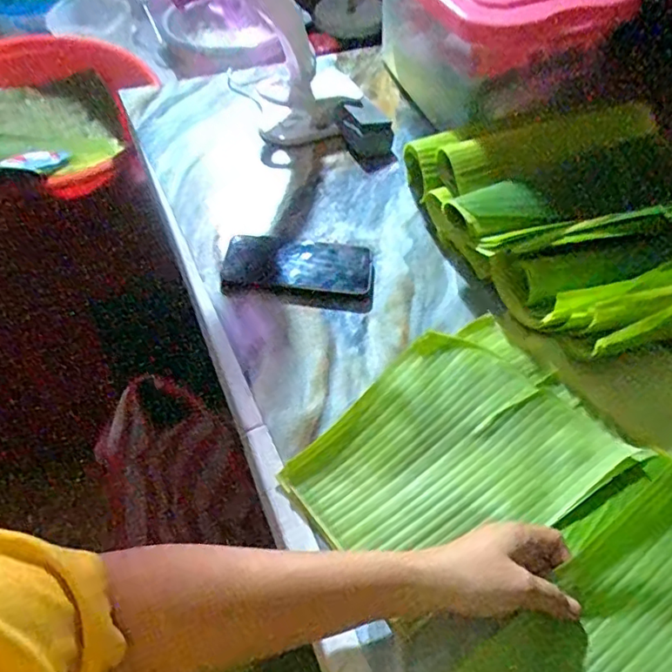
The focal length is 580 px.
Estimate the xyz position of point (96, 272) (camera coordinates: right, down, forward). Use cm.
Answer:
(-39.5, -10.4, 95.8)

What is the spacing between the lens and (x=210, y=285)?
2.097 feet

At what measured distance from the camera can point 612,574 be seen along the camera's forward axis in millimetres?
438

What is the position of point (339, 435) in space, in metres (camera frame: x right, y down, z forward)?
(0.003, 0.087, 0.509)

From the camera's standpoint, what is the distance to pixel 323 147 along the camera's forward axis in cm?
77.2

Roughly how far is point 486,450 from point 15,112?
96.5cm

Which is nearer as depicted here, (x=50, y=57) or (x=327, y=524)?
(x=327, y=524)

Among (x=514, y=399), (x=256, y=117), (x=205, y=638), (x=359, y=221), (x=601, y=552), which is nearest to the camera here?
(x=205, y=638)

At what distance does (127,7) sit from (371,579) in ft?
3.710

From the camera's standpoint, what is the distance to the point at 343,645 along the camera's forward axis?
1.371ft

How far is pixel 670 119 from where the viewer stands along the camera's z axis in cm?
70.4

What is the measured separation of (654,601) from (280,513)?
0.291 metres

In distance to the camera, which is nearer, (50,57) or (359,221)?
(359,221)

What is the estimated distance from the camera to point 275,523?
47.9 centimetres

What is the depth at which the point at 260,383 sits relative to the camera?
1.837ft

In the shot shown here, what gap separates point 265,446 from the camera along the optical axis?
0.520 metres

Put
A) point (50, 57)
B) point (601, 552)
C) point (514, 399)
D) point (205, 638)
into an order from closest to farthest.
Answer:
1. point (205, 638)
2. point (601, 552)
3. point (514, 399)
4. point (50, 57)

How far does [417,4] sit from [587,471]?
705 mm

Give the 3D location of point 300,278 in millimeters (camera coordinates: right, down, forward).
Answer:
(-38, -62, 627)

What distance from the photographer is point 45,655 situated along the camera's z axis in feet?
0.904

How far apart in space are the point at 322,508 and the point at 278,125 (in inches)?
20.67

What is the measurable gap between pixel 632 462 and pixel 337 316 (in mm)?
309
